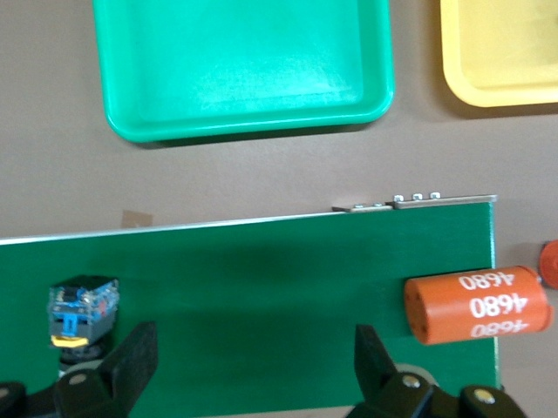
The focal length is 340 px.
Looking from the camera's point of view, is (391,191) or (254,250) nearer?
(254,250)

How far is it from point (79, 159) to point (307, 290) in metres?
0.246

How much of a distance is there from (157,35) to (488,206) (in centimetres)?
32.2

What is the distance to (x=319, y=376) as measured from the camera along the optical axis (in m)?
0.257

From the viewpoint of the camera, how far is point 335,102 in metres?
0.314

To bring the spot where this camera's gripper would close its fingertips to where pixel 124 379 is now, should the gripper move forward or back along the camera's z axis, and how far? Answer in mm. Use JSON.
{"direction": "back", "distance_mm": 46}

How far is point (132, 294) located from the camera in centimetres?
25.3

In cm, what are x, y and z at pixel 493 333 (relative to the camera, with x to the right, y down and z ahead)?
(14.6, 8.5, 23.0)

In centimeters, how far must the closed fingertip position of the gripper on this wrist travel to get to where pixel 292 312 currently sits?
9.5

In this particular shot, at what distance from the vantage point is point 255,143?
318 mm

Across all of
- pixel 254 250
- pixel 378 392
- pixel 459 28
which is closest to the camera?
pixel 378 392

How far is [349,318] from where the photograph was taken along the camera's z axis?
25.6 centimetres

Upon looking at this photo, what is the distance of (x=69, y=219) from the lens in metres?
0.322

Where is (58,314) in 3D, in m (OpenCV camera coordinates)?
(-0.145, 0.068, 0.218)

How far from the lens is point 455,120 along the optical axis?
31.6 cm

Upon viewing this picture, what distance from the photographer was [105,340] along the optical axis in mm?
253

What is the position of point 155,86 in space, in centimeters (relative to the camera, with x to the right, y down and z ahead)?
(-11.7, -11.6, 31.4)

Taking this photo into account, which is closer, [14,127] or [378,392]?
[378,392]

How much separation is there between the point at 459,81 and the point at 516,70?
0.075 metres

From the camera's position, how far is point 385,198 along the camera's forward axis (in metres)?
0.321

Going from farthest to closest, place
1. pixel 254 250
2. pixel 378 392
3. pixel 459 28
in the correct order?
pixel 459 28 > pixel 254 250 > pixel 378 392

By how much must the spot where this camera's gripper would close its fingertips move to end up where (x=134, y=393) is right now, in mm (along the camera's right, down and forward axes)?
(-44, 9, -38)

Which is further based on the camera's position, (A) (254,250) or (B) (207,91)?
(B) (207,91)

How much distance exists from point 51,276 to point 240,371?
160mm

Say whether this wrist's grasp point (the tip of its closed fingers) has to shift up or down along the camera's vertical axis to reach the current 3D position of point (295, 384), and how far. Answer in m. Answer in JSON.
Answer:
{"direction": "down", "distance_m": 0.074}

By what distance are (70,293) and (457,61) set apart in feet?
1.143

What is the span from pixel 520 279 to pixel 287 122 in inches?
8.35
